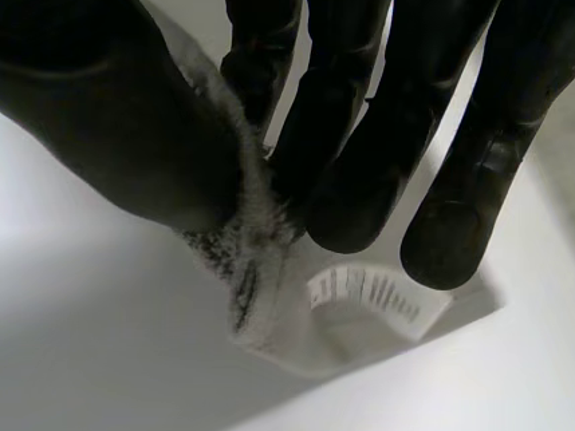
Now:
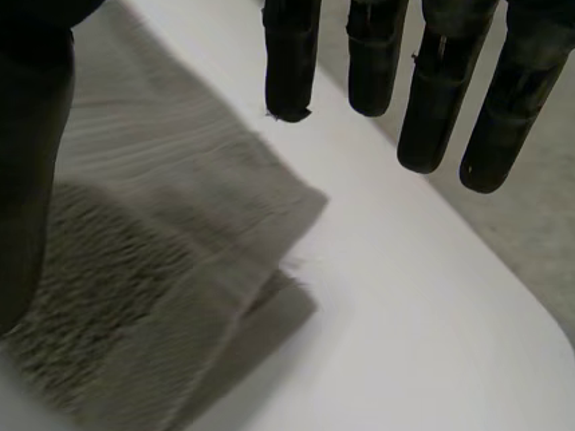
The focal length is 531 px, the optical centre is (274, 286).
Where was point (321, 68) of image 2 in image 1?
[530, 157]
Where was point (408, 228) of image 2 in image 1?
[557, 340]
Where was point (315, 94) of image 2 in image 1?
[515, 187]
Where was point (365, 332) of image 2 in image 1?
out of view
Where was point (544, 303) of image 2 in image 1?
out of view
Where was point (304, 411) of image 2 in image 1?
out of view
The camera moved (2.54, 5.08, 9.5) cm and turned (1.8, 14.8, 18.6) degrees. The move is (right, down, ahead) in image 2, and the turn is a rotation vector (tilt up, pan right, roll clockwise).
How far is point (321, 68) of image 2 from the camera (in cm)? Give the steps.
Match in image 1: (530, 157)
Lens distortion: small
Corrected for the turn = (530, 157) rotated by (-1.8, -14.8, -18.6) degrees = (331, 135)
Disparity in y = 135 - 68 = 67 px
Pixels from centre = 135 - 286 = -151 px
Depth = (focal length * move down - pixels from centre * move ahead) / disparity = (531 * 5.08 - (-151) * 9.5) / 67 = (2697.48 - (-1434.5)) / 67 = 4131.98 / 67 = 61.7 cm
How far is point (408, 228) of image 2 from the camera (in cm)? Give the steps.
Match in image 1: (557, 340)
Lens distortion: small
Corrected for the turn = (557, 340) rotated by (-1.8, -14.8, -18.6) degrees = (406, 287)
Disparity in y = 287 - 228 = 59 px
Pixels from centre = 287 - 286 = 1 px
Depth = (focal length * move down - pixels from centre * move ahead) / disparity = (531 * 5.08 - 1 * 9.5) / 59 = (2697.48 - 9.5) / 59 = 2687.98 / 59 = 45.6 cm
